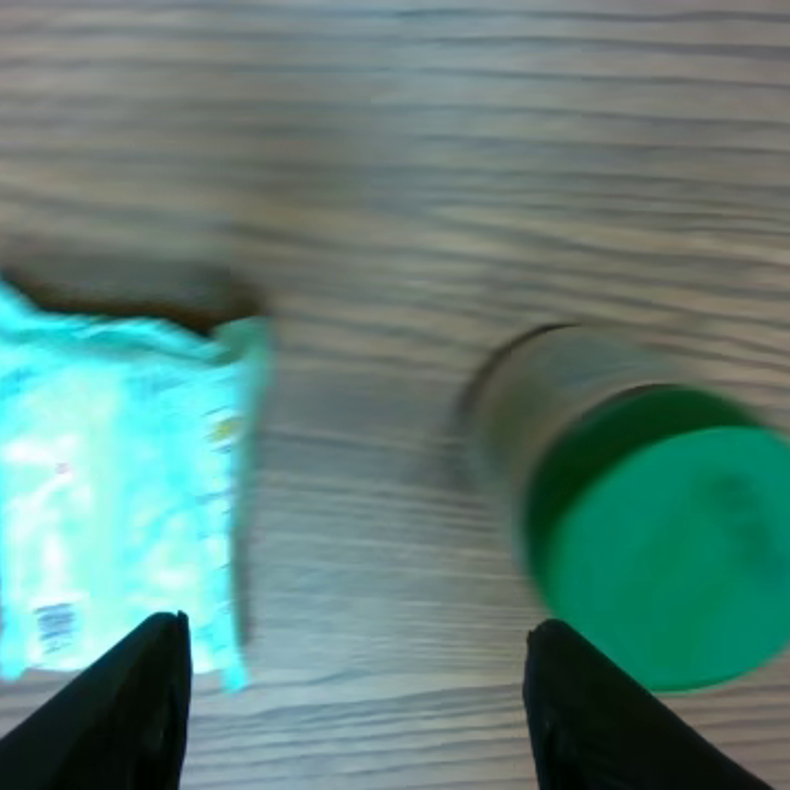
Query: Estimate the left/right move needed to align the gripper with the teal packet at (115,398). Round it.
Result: Left 7 cm
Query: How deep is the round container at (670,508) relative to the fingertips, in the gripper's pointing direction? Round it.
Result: 5 cm
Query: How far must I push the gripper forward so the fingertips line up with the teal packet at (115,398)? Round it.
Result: 10 cm
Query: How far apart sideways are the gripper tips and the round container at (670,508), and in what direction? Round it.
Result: Right 6 cm
